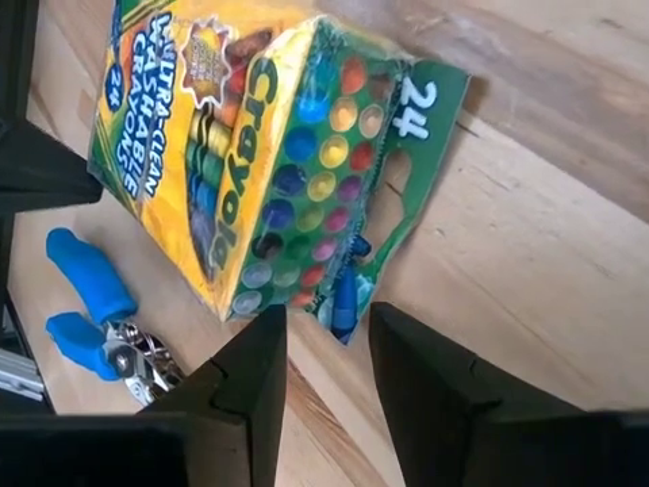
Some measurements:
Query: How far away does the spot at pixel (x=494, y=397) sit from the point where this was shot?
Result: Roughly 6.3 centimetres.
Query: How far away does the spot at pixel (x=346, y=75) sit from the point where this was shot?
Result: Roughly 9.1 centimetres.
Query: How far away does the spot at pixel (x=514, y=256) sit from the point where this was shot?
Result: Roughly 10.3 centimetres.
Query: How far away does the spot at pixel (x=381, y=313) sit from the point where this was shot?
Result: Roughly 9.8 centimetres.
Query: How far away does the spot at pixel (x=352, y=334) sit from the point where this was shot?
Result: Roughly 13.3 centimetres.
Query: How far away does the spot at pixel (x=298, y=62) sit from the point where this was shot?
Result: Roughly 8.6 centimetres.
